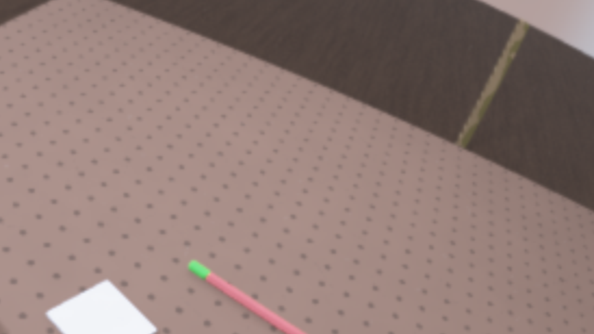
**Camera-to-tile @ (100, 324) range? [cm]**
34.8

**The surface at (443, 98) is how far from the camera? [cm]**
259.2

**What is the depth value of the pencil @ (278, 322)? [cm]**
39.2

